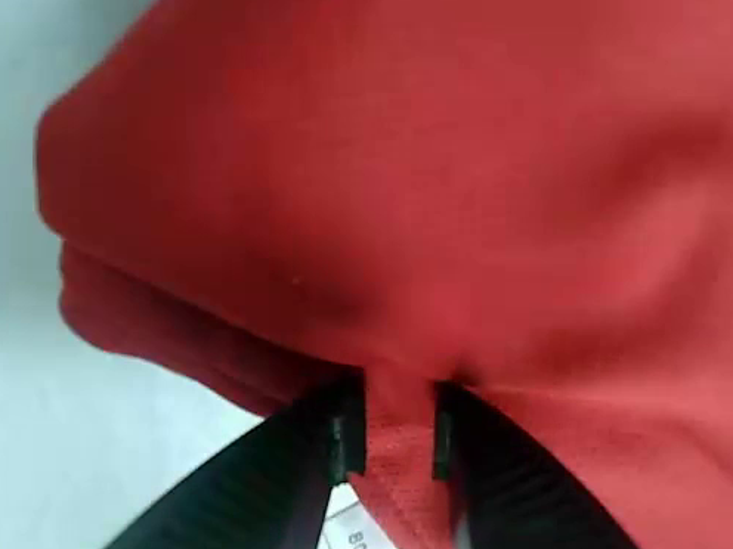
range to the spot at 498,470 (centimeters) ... 10.3
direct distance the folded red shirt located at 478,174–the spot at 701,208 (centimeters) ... 4.7
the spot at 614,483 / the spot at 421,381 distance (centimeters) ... 5.3
